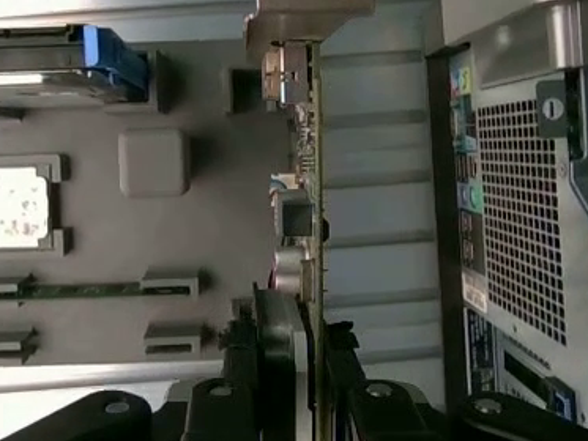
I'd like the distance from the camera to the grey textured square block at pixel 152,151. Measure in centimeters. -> 26.2 cm
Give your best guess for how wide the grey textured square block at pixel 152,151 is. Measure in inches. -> 1.1 in
